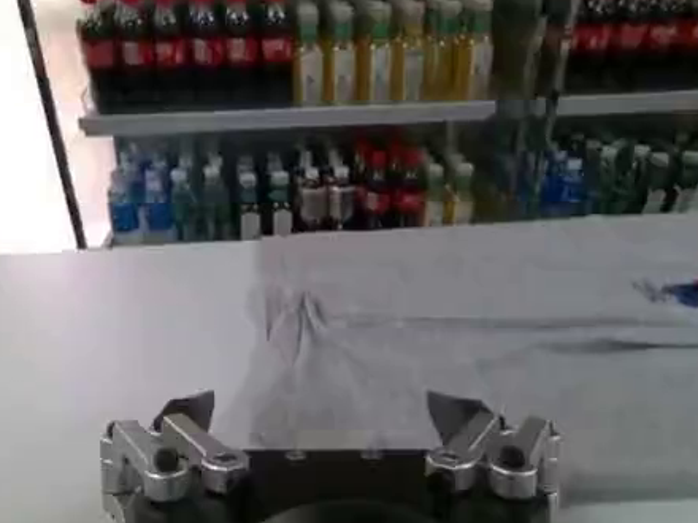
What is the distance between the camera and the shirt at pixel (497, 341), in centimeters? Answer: 31.7 centimetres.
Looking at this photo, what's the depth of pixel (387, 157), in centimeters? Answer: 125.6 centimetres.
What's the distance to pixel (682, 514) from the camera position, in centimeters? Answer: 22.2 centimetres.
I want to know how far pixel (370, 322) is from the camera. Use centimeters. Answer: 32.8 centimetres.
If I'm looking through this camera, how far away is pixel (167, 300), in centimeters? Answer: 34.0 centimetres.
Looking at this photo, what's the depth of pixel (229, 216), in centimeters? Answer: 120.0 centimetres.
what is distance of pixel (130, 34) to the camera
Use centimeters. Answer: 100.3 centimetres.
